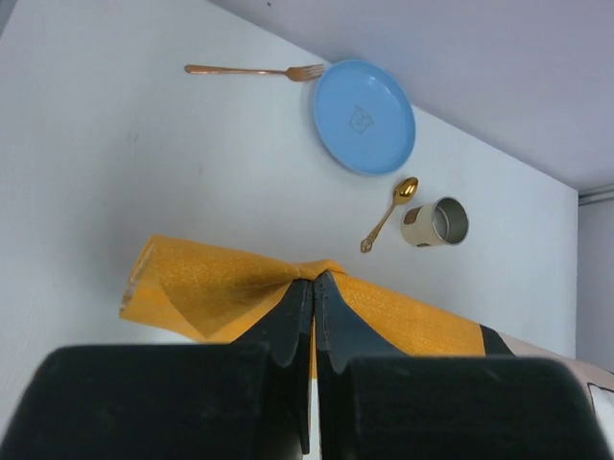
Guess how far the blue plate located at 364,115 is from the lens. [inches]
approximately 25.0in
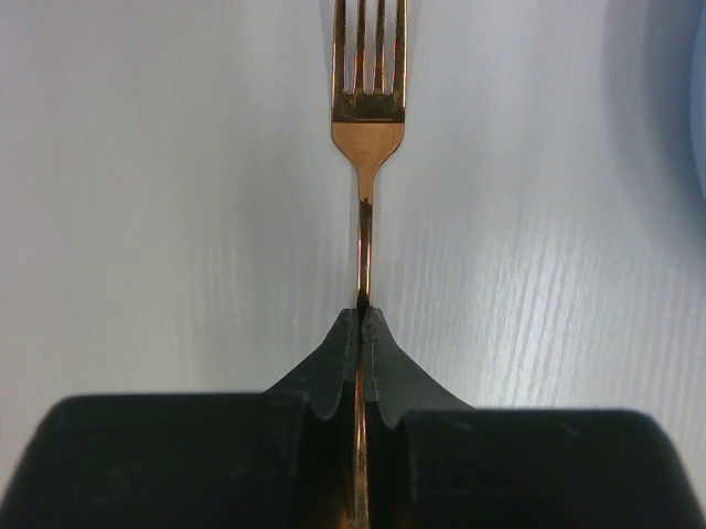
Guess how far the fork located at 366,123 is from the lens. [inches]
approximately 5.4in
